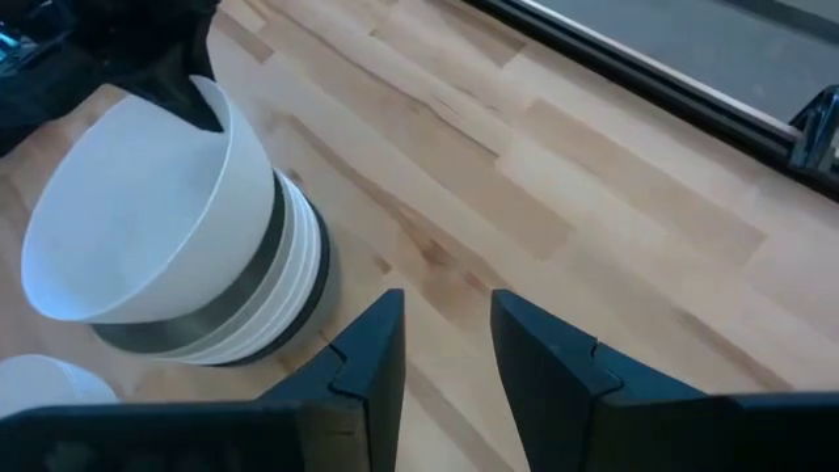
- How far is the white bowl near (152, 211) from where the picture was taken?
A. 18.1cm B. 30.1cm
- B.
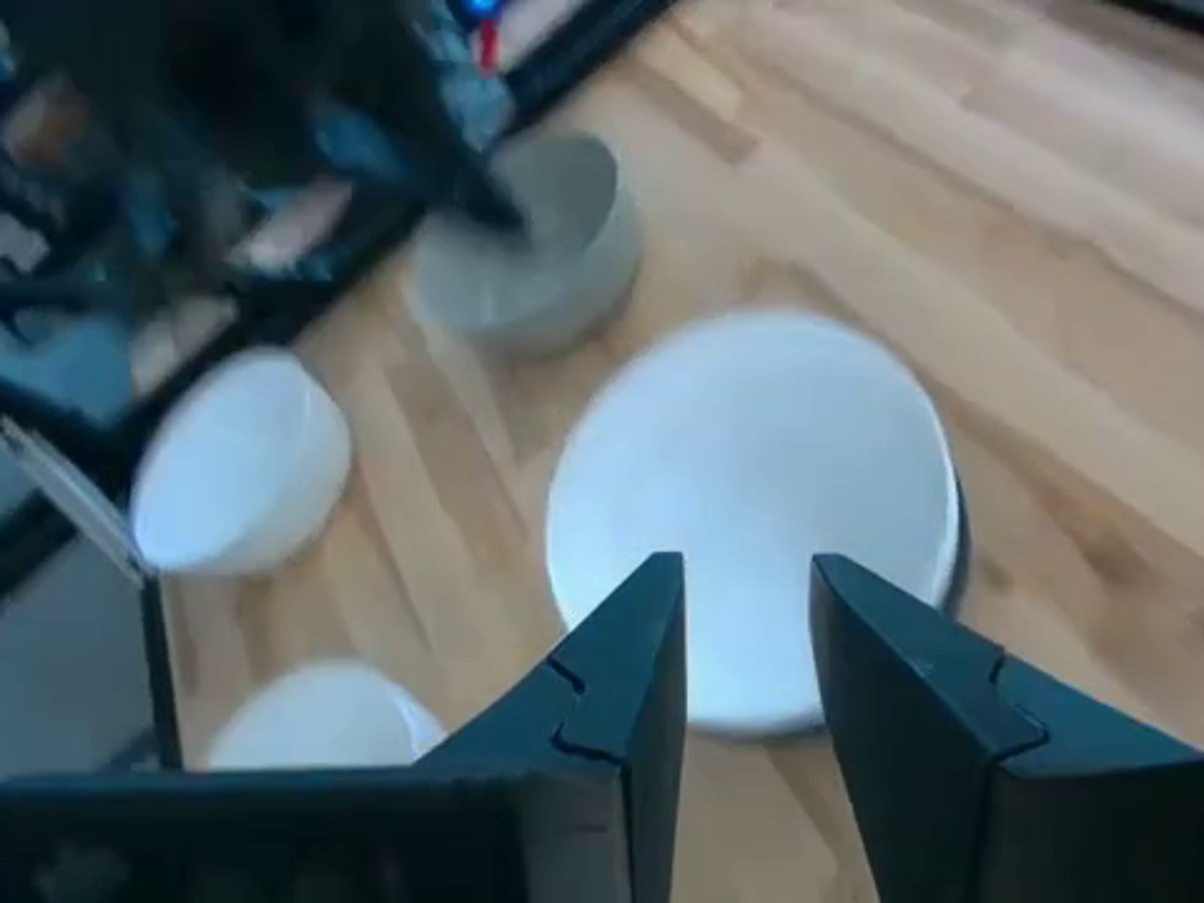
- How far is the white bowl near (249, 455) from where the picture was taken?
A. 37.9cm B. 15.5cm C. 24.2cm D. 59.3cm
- D.
